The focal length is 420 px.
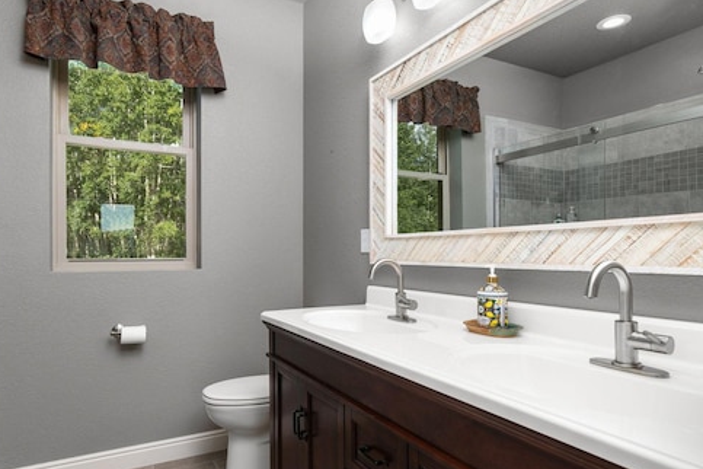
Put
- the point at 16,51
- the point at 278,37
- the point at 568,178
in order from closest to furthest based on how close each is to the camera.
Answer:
1. the point at 568,178
2. the point at 16,51
3. the point at 278,37

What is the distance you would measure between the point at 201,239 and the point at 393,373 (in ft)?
5.38

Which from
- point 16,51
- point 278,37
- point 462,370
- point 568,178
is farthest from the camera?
point 278,37

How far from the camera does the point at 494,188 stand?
1.44 meters

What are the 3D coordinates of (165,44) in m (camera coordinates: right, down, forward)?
(-0.95, -0.96, 2.09)

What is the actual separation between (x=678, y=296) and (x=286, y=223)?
189cm

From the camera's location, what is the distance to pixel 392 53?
6.16 feet

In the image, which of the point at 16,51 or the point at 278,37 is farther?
the point at 278,37

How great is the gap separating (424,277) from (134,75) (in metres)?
1.84

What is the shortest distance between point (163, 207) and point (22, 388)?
109cm

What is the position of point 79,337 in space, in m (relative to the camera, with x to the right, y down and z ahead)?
(-1.33, 0.50, 1.89)

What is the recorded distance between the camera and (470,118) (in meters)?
1.55

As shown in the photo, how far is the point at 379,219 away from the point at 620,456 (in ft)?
4.74

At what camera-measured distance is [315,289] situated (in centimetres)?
242

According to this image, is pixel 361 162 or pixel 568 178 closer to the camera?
pixel 568 178

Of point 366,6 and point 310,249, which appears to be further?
point 310,249

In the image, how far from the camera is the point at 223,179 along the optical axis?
7.58 ft

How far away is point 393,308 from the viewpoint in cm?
174

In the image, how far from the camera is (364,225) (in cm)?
203

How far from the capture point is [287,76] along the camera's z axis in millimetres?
2570

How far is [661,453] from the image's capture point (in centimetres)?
50

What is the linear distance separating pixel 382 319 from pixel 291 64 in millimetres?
1732

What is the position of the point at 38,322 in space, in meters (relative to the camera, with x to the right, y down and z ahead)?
(-1.47, 0.41, 1.80)
